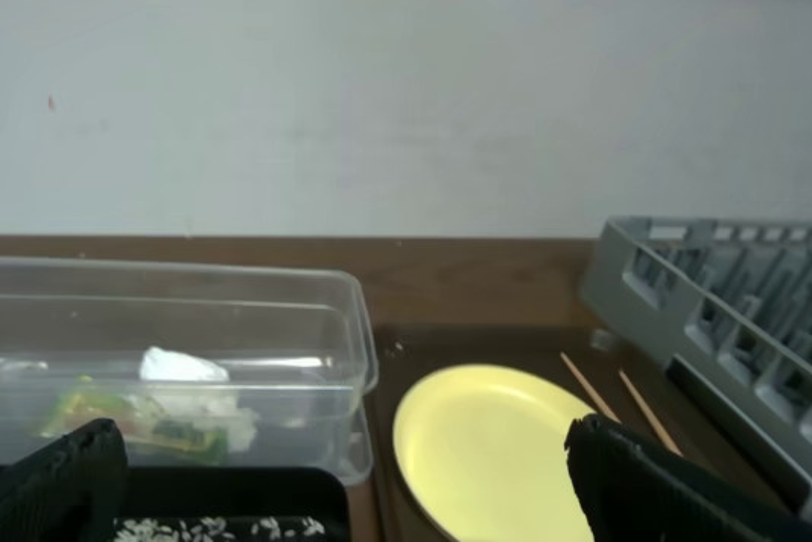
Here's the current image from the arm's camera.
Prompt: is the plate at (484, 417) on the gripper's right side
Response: yes

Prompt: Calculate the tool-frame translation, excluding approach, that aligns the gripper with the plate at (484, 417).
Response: 11.8 cm to the right, 22.4 cm down

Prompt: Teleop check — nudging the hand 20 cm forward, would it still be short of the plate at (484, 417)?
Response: yes

